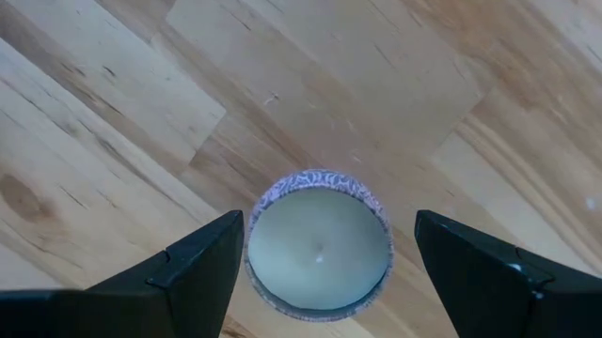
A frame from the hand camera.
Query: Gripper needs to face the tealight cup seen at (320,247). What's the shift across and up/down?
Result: 0.006m to the left and 0.009m down
